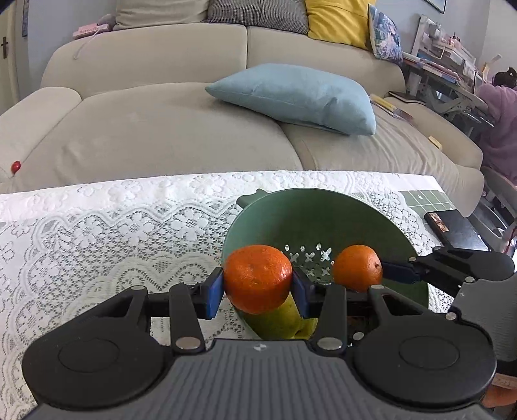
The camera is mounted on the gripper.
Tell me how wide the orange at x=257, y=273 is. [cm] Just the number. 4
Which is the more faraway one, the blue cushion at x=300, y=95 or the green fruit at x=282, y=322? blue cushion
The orange at x=257, y=273 or the green bowl at x=313, y=223, which one's closer? orange
